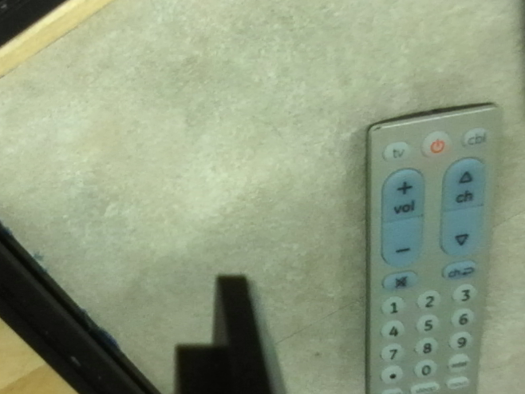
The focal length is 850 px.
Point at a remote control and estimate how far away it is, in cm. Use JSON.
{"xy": [432, 274], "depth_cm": 33.7}
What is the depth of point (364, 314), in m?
0.367
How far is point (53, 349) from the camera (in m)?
0.347
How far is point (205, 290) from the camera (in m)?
0.361
